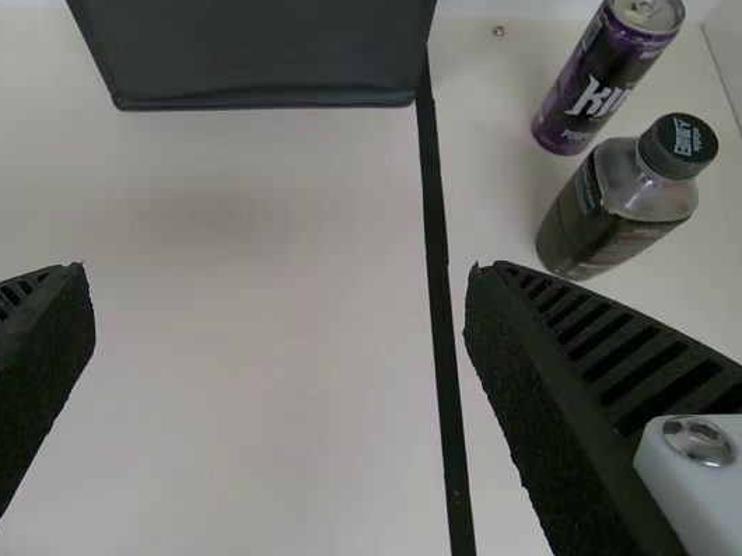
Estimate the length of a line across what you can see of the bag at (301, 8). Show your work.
True size ≈ 28.1 cm
Opposite edges: (72, 8), (433, 8)
Size in the image = 433 - 72 = 361 px
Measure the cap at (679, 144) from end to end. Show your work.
True size ≈ 4.1 cm
Opposite edges: (654, 170), (702, 122)
Size in the image = √((702 - 654)² + (170 - 122)²) = 68 px
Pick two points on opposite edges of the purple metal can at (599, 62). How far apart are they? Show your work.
True size ≈ 5.5 cm
Opposite edges: (577, 45), (632, 89)
Size in the image = √((632 - 577)² + (89 - 45)²) = 70 px
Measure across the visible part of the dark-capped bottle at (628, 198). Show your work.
True size ≈ 7.6 cm
Opposite edges: (593, 148), (657, 239)
Size in the image = √((657 - 593)² + (239 - 148)²) = 111 px
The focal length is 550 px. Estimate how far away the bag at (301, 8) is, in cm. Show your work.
Depth = focal length × true size / size in the image = 550 × 28.1 / 361 = 42.8 cm
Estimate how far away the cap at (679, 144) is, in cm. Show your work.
Depth = focal length × true size / size in the image = 550 × 4.1 / 68 = 33.2 cm
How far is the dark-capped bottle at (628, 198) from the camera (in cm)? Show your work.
Depth = focal length × true size / size in the image = 550 × 7.6 / 111 = 37.7 cm
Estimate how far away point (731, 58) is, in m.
0.55
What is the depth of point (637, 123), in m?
0.54
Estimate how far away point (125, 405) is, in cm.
41.6
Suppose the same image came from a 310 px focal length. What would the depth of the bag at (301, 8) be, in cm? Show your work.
Depth = focal length × true size / size in the image = 310 × 28.1 / 361 = 24.1 cm
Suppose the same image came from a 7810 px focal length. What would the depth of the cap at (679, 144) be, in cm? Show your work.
Depth = focal length × true size / size in the image = 7810 × 4.1 / 68 = 470.9 cm
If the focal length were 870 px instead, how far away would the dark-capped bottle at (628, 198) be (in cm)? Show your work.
Depth = focal length × true size / size in the image = 870 × 7.6 / 111 = 59.6 cm
